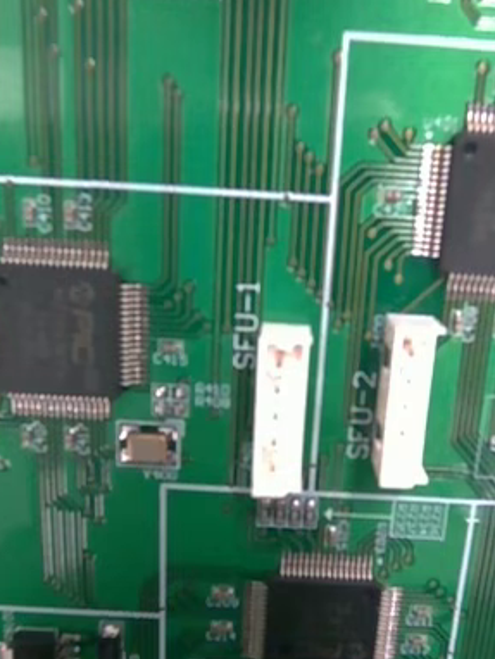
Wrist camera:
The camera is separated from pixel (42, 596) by 0.058 m.
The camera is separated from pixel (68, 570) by 0.057 m.
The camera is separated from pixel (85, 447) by 0.055 m.
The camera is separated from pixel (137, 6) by 0.048 m.
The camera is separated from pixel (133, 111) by 0.050 m.
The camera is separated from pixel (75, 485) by 0.056 m.
